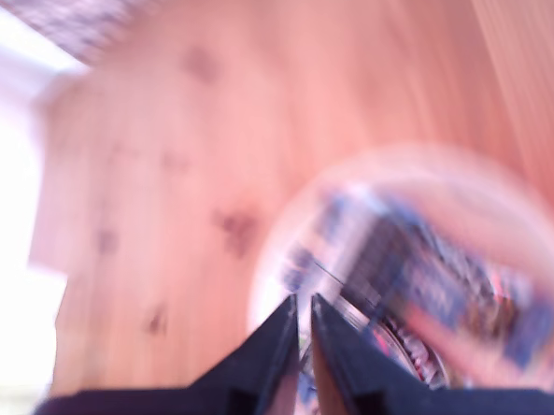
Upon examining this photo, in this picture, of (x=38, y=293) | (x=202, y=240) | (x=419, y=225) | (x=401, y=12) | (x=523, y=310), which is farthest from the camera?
(x=38, y=293)

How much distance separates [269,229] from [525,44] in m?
0.239

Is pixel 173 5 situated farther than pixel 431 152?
Yes

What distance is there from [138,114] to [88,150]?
11.9 centimetres

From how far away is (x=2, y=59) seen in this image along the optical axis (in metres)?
0.678

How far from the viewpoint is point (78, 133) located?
2.245 ft

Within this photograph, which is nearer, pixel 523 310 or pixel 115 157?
pixel 523 310

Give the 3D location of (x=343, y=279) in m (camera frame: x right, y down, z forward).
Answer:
(0.049, 0.053, 0.309)

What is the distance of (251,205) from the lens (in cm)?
40.4

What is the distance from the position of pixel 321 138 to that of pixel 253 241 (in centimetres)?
11.2

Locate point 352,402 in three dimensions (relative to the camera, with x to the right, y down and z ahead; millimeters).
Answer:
(13, 34, 74)

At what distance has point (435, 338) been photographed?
0.258 metres

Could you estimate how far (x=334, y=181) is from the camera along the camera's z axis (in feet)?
1.153

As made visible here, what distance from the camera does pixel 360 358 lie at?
8.9 centimetres

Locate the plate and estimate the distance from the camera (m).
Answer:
(433, 158), 0.304 m

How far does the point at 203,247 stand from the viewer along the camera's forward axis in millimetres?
429

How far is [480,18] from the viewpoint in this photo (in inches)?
12.18

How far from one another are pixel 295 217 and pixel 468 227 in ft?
0.482
